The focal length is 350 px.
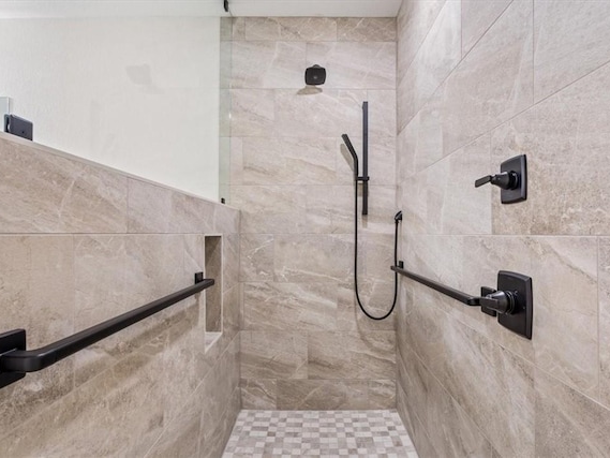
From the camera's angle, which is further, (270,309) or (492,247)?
(270,309)

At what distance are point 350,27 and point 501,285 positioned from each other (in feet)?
5.96

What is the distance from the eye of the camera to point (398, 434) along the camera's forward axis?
5.91 ft

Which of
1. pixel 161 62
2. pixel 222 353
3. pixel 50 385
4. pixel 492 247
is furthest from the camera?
pixel 222 353

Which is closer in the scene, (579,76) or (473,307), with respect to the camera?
(579,76)

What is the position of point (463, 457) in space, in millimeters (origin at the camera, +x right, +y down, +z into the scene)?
(498, 715, 1096)

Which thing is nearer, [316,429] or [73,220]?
[73,220]

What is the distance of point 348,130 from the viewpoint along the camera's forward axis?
82.1 inches

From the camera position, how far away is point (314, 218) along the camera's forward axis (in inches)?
81.7

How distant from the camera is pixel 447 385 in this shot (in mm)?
1234

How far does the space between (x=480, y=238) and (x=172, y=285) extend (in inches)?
36.0

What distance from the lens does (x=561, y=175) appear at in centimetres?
68

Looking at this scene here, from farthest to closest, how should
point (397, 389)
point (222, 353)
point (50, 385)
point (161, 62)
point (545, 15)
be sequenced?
point (397, 389)
point (222, 353)
point (161, 62)
point (545, 15)
point (50, 385)

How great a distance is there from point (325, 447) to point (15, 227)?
1658 millimetres

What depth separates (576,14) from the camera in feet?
2.06

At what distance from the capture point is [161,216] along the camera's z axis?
39.4 inches

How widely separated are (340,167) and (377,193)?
27cm

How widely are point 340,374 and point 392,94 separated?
167 cm

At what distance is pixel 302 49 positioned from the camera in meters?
2.09

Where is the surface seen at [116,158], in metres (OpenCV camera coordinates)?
(-0.52, -0.19, 0.99)

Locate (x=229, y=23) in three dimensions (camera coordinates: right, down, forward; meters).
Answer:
(-0.44, -1.20, 2.09)

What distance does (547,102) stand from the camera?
2.33 ft

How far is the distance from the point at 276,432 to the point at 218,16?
220cm
